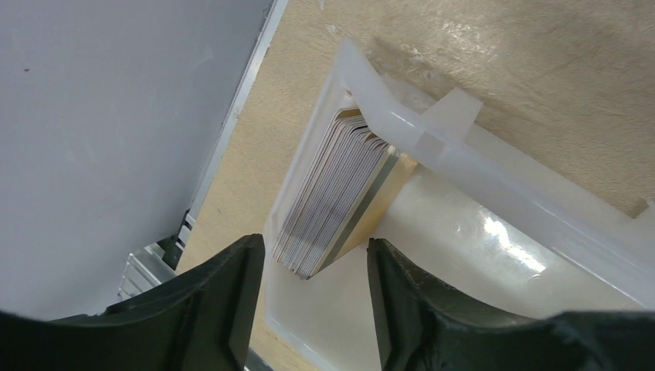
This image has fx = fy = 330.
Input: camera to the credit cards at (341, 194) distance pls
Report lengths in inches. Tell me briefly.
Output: The estimated depth of the credit cards at (341, 194) from the camera is 5.4 inches.
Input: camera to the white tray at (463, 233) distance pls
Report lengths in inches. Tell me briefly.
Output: The estimated depth of the white tray at (463, 233) from the camera is 7.0 inches.
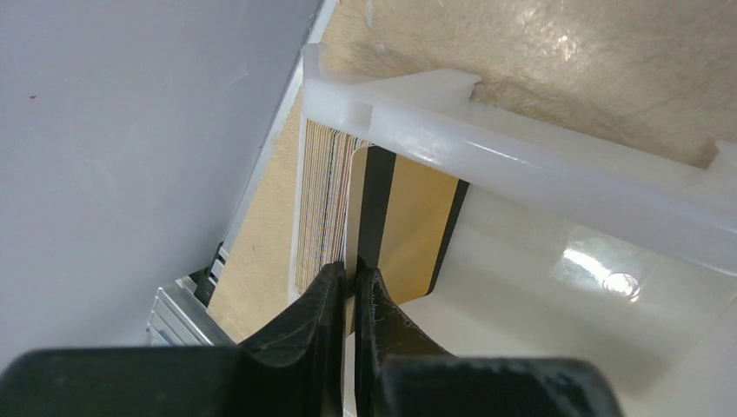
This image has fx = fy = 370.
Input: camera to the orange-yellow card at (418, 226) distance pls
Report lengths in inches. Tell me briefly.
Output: The estimated depth of the orange-yellow card at (418, 226) from the camera is 6.1 inches.
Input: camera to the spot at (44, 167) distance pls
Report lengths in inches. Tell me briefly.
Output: The estimated depth of the spot at (44, 167) from the camera is 6.8 inches.
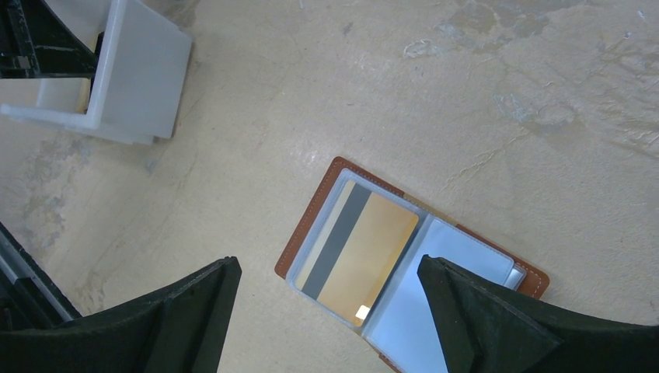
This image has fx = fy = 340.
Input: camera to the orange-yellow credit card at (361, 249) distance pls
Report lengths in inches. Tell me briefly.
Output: The estimated depth of the orange-yellow credit card at (361, 249) from the camera is 8.9 inches.
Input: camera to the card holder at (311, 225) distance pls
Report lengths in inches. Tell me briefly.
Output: The estimated depth of the card holder at (311, 225) from the camera is 10.3 inches.
